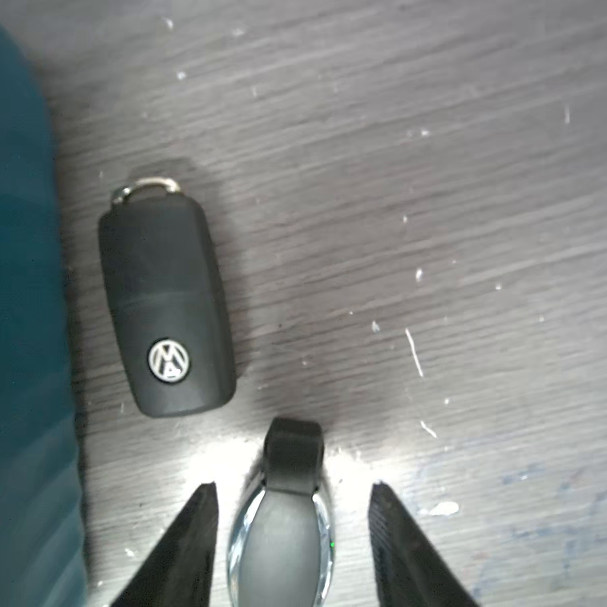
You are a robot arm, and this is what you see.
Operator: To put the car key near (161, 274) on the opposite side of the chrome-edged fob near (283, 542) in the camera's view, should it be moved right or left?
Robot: Right.
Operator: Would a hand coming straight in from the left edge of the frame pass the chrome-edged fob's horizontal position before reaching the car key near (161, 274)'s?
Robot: No.
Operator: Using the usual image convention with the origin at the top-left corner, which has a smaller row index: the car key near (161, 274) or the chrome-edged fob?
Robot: The car key.
